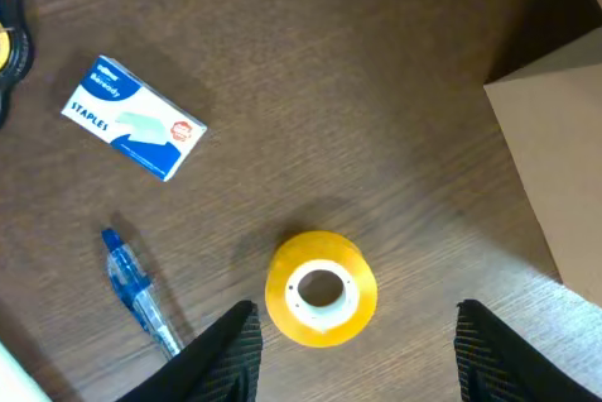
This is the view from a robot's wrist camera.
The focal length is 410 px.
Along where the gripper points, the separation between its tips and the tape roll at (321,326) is 78 millimeters.
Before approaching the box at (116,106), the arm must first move 106 millimeters left and 21 millimeters up.
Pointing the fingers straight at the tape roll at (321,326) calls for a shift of 20 millimeters left and 84 millimeters down.
